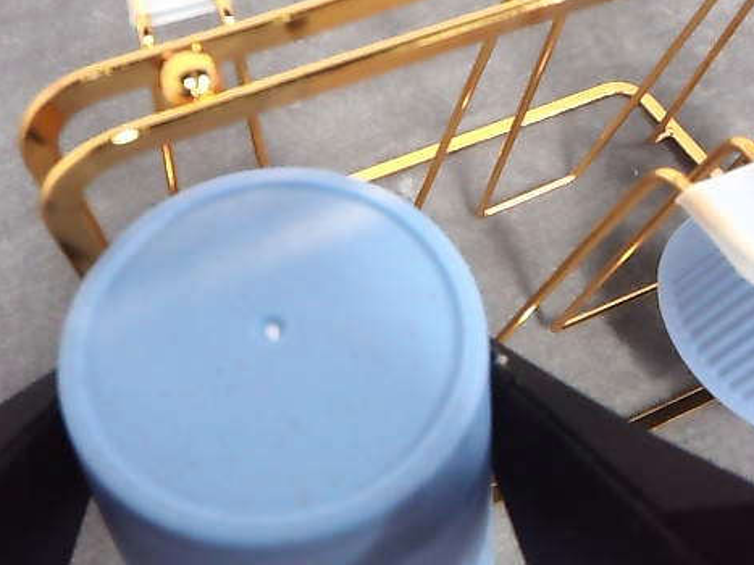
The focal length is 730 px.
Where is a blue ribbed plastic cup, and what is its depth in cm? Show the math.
Pixel: (275, 360)
Edge pixels: (60, 391), (488, 383)
Size in the image = √((488 − 60)² + (391 − 383)²) = 428 px
Actual size ≈ 5.2 cm
Depth = focal length × actual size / size in the image = 730 × 5.2 / 428 = 8.9 cm
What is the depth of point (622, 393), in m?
0.258
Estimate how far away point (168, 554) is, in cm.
8.3
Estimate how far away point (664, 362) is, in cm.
26.4
